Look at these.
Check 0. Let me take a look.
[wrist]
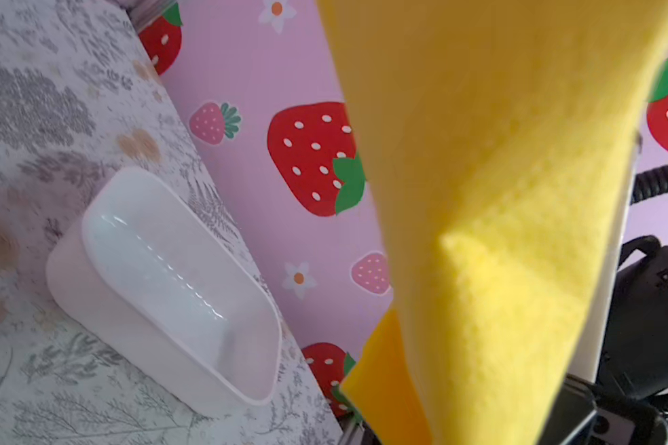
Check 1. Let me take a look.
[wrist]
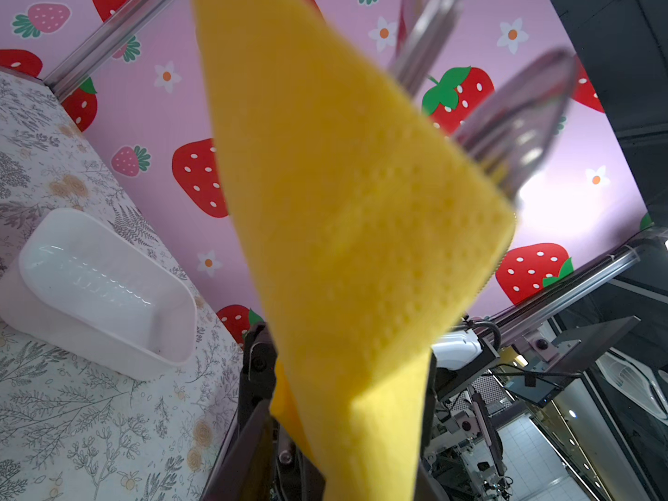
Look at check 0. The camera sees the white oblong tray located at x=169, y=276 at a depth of 51.7 cm.
